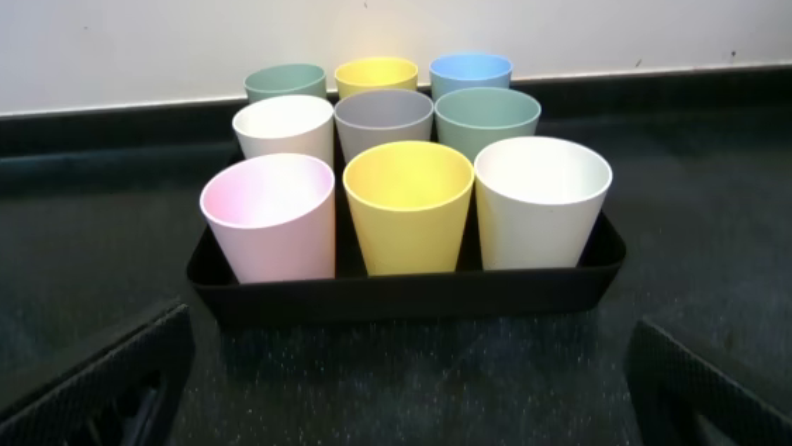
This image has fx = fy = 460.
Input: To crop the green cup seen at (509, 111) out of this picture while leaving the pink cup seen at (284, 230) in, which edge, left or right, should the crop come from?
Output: right
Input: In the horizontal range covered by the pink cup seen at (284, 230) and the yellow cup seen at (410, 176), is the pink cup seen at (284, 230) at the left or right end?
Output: left
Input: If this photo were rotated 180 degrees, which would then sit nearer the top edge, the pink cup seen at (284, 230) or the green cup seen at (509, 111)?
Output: the pink cup
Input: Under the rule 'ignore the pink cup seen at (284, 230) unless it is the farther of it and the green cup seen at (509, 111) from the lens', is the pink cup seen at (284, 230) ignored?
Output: yes
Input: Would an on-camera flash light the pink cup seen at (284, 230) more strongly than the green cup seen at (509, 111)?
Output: yes
